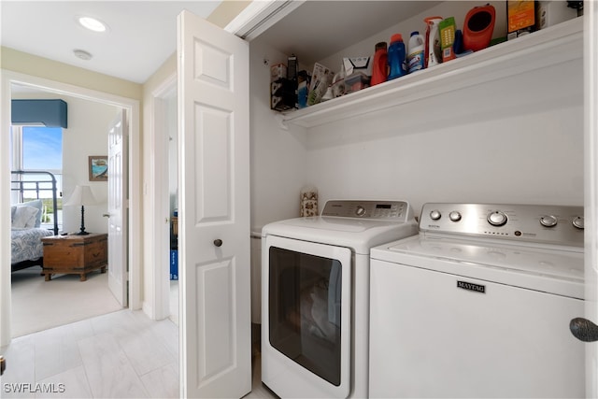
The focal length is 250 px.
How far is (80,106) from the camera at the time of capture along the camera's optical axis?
426 centimetres

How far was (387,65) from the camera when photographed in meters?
1.52

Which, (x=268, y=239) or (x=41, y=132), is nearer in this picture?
(x=268, y=239)

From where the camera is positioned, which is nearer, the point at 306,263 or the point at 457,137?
the point at 306,263

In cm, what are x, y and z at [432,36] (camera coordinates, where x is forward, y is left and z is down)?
(132, -71, -86)

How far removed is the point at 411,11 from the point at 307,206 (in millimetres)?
1510

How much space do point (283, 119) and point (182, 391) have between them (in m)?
1.85

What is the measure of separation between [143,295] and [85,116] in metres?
3.59

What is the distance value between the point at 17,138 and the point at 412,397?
6625 millimetres

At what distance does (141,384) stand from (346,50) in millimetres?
2784

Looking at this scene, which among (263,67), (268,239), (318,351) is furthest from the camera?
(263,67)

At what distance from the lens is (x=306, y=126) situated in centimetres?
219

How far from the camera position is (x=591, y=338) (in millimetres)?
471

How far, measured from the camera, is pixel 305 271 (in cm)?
126

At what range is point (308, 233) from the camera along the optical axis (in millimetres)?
1217

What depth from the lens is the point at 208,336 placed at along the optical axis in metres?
1.33

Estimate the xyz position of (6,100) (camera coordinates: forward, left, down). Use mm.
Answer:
(1979, 2338, -790)

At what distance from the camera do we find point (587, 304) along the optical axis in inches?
23.0

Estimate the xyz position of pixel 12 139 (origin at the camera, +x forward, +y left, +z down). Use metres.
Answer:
(4.38, 5.06, -1.06)

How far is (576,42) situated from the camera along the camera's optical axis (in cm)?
100

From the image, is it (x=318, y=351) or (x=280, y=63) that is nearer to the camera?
(x=318, y=351)

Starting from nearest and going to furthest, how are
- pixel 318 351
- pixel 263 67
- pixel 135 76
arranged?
pixel 318 351 < pixel 263 67 < pixel 135 76

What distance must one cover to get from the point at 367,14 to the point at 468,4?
1.87ft
